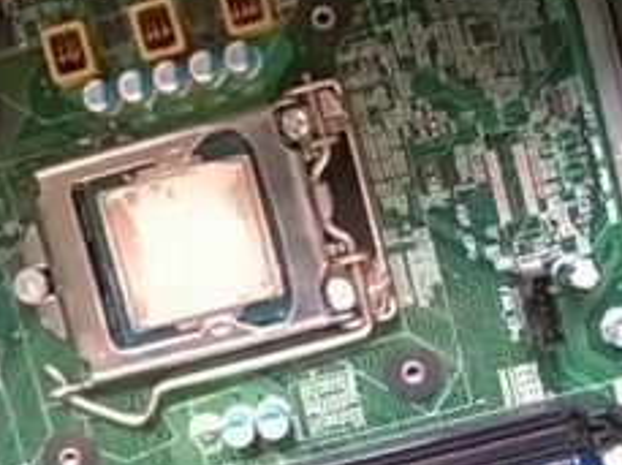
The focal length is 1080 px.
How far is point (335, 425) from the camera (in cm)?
22.6
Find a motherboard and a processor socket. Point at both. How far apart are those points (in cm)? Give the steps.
Motherboard: pixel (69, 82), depth ≈ 21.7 cm
Processor socket: pixel (196, 256), depth ≈ 22.0 cm
Offset in the image plane ≈ 4.3 cm
Depth offset = 22.0 - 21.7 = 0.3 cm
Straight-line distance = sqrt(offset in the image plane^2 + depth offset^2) = sqrt(4.3^2 + 0.3^2) = 4.3 cm
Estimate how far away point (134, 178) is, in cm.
21.9
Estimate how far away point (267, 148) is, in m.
0.218
